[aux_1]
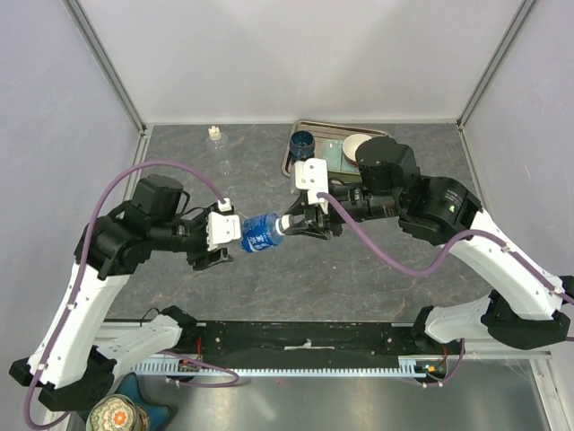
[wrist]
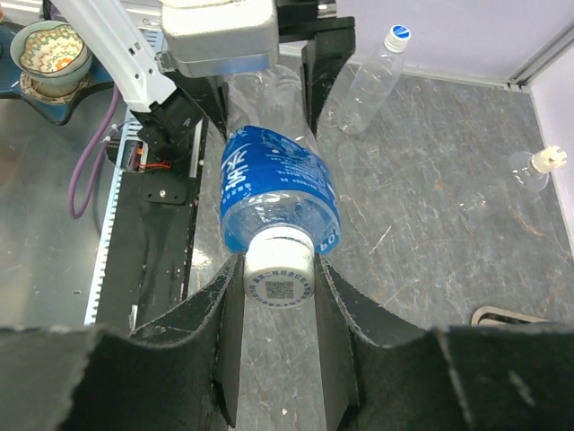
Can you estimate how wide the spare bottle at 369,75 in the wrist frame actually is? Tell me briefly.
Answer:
In reality, the spare bottle at 369,75 in the wrist frame is 0.063 m wide.
